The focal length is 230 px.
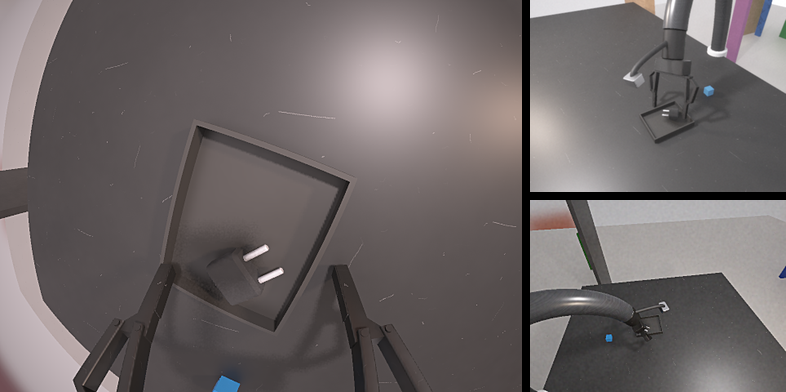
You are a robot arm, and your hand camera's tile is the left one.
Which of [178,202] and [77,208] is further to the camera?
[77,208]

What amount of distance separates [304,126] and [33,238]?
48.9 centimetres

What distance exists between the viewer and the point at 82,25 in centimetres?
17.2

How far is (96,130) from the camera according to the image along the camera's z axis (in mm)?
182

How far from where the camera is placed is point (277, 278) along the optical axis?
0.515 ft

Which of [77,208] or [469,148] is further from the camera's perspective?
[77,208]

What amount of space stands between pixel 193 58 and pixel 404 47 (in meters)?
0.154

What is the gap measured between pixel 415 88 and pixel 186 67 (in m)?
0.166

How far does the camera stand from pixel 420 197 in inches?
5.00

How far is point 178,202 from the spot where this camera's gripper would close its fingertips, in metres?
0.071

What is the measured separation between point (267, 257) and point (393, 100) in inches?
5.35

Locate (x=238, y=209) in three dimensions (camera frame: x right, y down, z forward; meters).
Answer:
(-0.015, 0.009, 0.155)

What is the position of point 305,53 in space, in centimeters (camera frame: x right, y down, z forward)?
(3.0, -9.5, 12.9)

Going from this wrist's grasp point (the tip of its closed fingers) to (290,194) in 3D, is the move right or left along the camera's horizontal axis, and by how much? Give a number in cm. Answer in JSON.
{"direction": "right", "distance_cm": 2.5}

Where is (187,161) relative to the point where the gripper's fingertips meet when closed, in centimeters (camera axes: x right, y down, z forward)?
(-4.3, -7.3, 0.2)

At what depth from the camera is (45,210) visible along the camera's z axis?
237 mm

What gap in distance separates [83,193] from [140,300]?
13.3 centimetres

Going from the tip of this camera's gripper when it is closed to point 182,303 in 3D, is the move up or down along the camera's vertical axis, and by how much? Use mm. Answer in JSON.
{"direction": "down", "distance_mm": 49}

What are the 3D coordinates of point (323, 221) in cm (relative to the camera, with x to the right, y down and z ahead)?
(4.0, 1.7, 14.3)

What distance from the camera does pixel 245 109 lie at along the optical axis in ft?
0.477

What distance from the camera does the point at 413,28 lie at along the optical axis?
0.346 ft

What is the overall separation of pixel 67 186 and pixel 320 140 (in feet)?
0.934

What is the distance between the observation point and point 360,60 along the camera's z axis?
0.122 metres

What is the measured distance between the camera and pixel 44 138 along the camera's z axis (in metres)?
0.214

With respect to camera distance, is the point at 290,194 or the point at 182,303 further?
the point at 182,303
